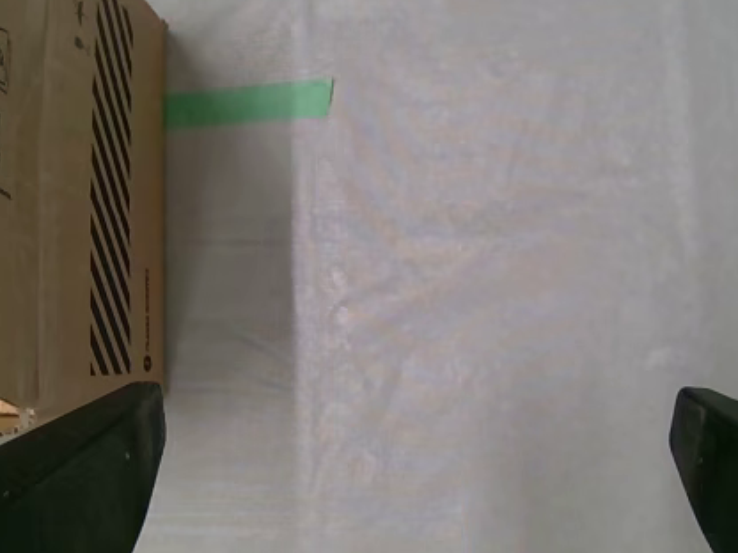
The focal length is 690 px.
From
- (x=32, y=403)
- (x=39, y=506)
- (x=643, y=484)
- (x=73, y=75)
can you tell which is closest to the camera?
(x=39, y=506)

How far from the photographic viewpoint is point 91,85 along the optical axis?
27.5 centimetres

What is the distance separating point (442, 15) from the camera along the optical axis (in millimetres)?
343

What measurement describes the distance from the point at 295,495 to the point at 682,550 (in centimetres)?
17.6

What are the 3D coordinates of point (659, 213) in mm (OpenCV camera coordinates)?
(134, -29, 321)

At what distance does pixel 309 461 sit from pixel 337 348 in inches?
2.20

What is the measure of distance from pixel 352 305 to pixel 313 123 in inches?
3.69

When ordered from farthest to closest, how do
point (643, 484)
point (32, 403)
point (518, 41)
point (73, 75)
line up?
point (518, 41) > point (643, 484) > point (73, 75) > point (32, 403)

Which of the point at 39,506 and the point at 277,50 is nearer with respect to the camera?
the point at 39,506

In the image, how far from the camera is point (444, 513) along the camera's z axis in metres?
0.316

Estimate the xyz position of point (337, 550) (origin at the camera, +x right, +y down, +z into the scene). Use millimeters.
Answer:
(-14, 129, 321)

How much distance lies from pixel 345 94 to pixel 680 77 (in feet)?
0.525

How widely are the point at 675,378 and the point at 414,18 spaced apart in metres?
0.212

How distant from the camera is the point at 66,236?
0.252m

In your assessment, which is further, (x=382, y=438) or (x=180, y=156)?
(x=180, y=156)

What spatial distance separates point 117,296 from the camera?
11.57 inches

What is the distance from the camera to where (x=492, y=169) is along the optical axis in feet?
1.087

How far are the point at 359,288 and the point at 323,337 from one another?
0.096ft

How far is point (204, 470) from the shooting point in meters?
0.333

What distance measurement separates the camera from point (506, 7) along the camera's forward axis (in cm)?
34.0

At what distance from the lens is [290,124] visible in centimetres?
34.7

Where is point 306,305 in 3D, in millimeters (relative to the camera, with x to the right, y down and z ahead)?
(-30, 14, 335)

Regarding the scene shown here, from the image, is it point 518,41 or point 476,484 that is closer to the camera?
point 476,484
